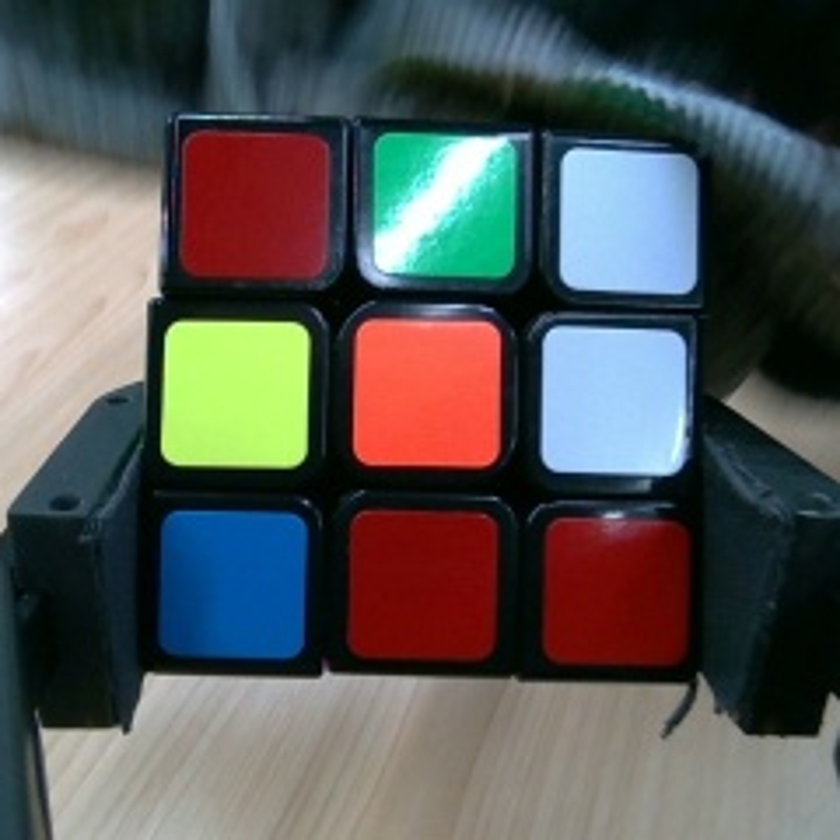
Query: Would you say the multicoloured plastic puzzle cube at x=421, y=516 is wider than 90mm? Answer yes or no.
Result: No.
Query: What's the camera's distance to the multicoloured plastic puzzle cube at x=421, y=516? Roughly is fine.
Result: Maybe 3in.
